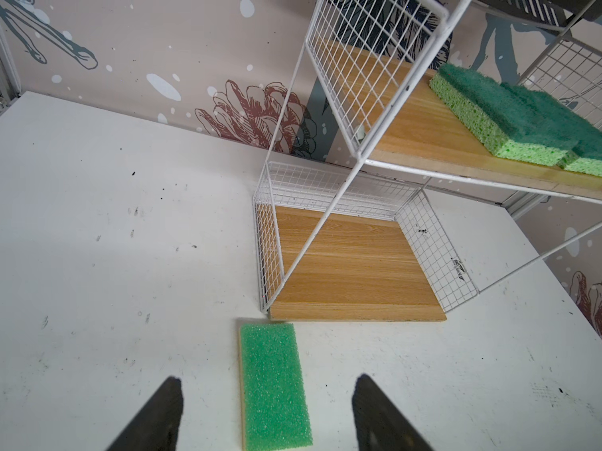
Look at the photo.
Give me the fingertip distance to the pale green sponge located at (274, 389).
22 cm.

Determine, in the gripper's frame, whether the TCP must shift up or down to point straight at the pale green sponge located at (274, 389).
Down.

